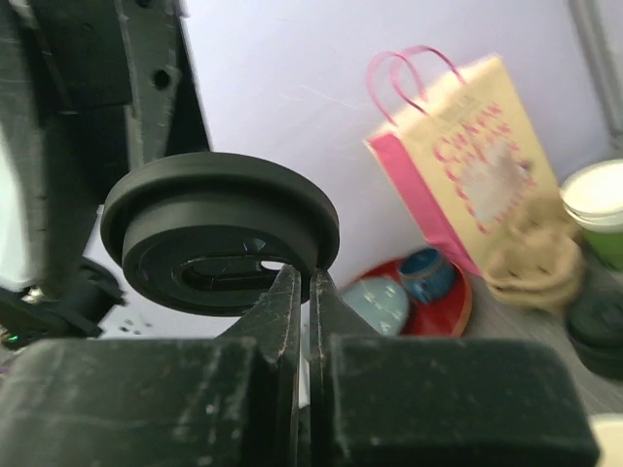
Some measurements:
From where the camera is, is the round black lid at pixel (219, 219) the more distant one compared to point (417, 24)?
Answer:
no
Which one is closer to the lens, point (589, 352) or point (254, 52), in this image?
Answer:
point (589, 352)
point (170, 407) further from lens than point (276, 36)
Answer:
no
